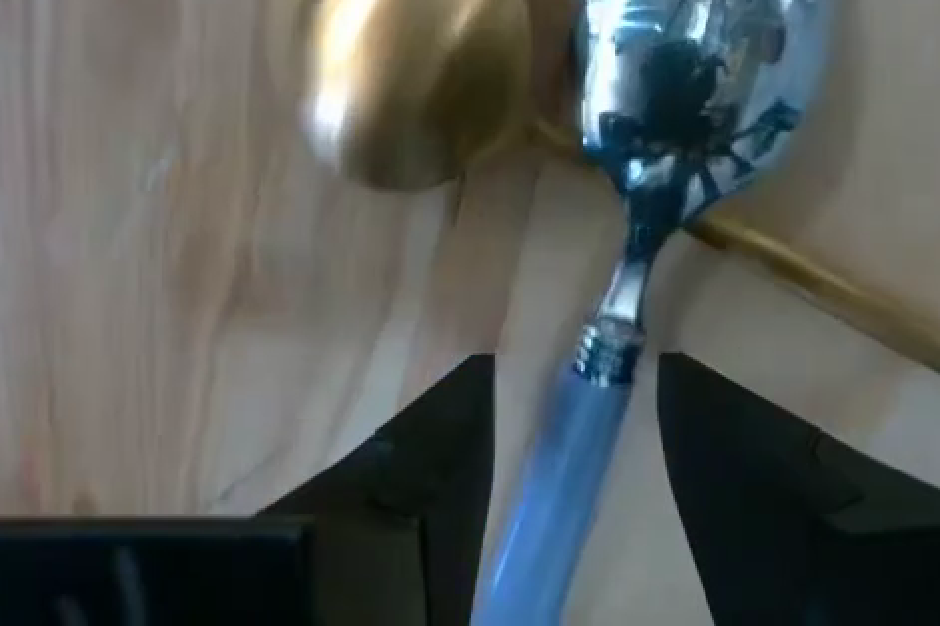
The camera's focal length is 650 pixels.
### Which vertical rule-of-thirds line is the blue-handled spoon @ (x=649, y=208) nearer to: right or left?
right

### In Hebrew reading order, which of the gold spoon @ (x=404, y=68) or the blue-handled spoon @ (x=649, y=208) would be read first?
the blue-handled spoon

